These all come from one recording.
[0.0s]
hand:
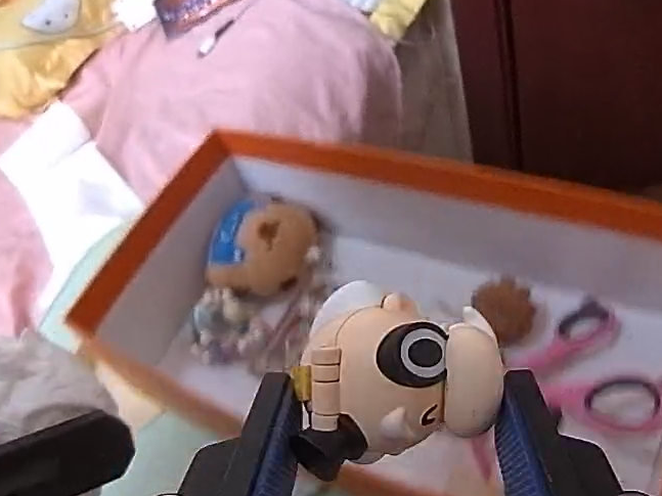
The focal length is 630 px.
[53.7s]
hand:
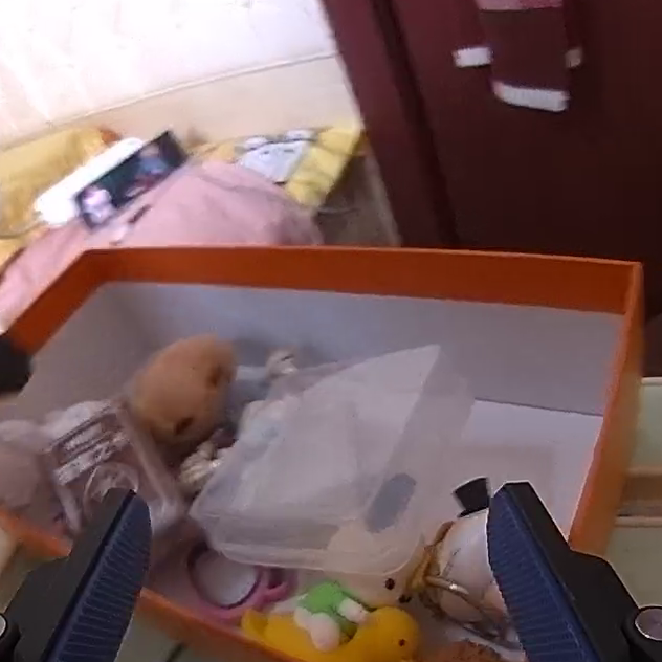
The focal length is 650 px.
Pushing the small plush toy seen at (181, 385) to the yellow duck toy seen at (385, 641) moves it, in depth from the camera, closer
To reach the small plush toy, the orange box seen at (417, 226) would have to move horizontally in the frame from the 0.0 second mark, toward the left.
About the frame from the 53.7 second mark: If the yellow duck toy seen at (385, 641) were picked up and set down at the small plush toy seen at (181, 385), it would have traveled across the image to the left.
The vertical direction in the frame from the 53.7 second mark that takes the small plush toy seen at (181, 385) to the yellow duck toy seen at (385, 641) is down.
